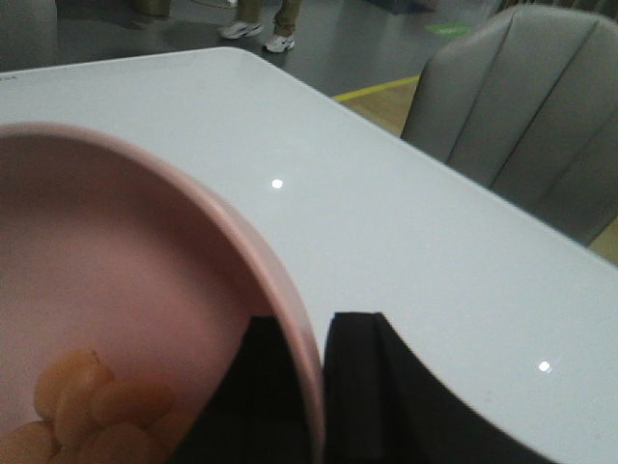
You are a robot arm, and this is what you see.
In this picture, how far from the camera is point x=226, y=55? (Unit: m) Maybe 0.795 m.
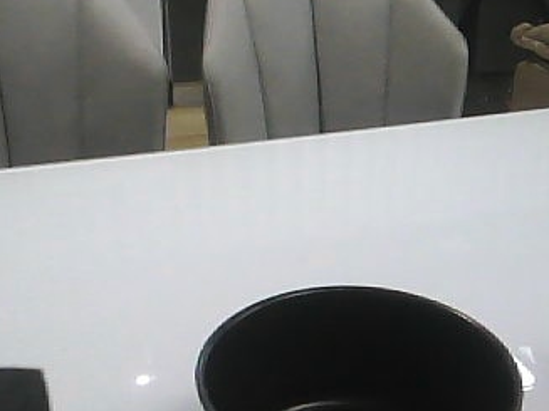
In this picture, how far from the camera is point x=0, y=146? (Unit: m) Maybe 1.345 m.
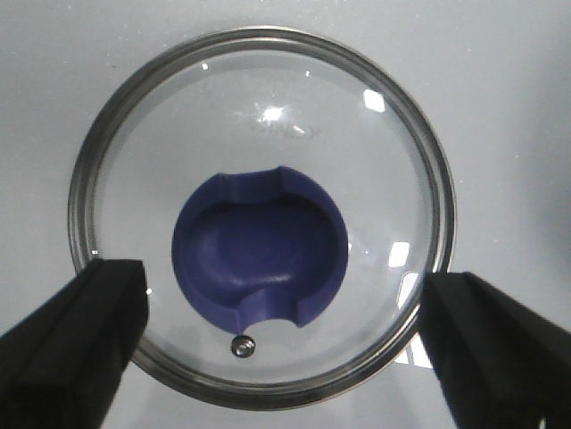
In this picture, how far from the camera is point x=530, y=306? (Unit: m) Maybe 0.216 m.
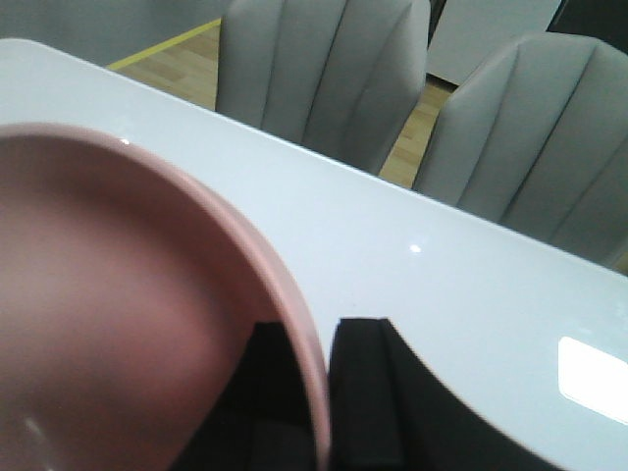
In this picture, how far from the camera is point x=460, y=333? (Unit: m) Maybe 0.534 m.
